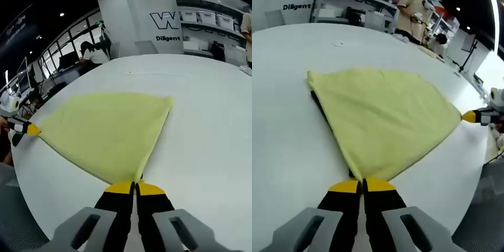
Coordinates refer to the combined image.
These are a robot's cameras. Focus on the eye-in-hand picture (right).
Prompt: How much distance separates the camera from the yellow garment at pixel (385,116)?
A) 0.326 metres B) 0.563 metres C) 0.972 metres D) 0.189 metres
Response: D) 0.189 metres

Prompt: Estimate how far from the lens the surface at (386,65) is.
A) 0.667 metres B) 0.343 metres
Response: B) 0.343 metres

Prompt: Less than 0.5 metres between the lens and the surface at (414,114)?
A) No B) Yes
Response: B) Yes

Prompt: Range to the surface at (366,66)?
A) 0.291 metres B) 0.469 metres
Response: A) 0.291 metres

Prompt: How far is the surface at (451,108) from me, looking through this camera?
A) 0.335 metres B) 0.516 metres C) 0.795 metres
Response: A) 0.335 metres

Prompt: What's the distance to the surface at (309,132) from the camera position?
A) 0.135 metres B) 0.062 metres
Response: A) 0.135 metres

